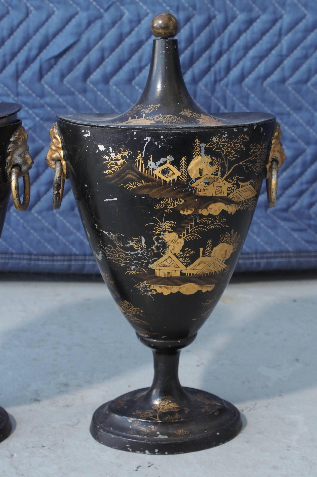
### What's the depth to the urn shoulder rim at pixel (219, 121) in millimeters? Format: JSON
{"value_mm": 751}

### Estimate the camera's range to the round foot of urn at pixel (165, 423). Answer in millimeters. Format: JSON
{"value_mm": 771}

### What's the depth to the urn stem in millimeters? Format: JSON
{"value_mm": 791}

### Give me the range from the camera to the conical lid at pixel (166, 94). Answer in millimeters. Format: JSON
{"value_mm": 751}

